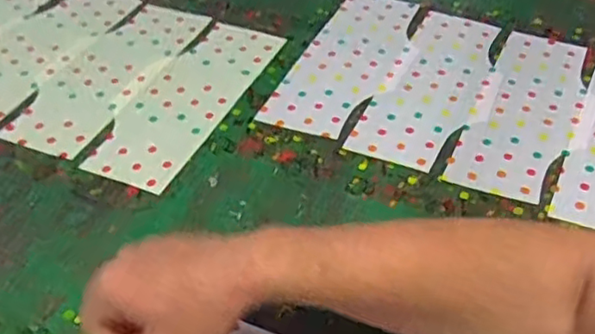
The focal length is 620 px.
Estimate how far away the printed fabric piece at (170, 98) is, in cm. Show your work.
Opposite edges: (242, 27), (115, 180)
Real span ≈ 23.6 cm
Span in the image = √((242 - 115)² + (180 - 27)²) = 199 px
Distance = focal length · real span / span in the image = 620 · 23.6 / 199 = 73.5 cm
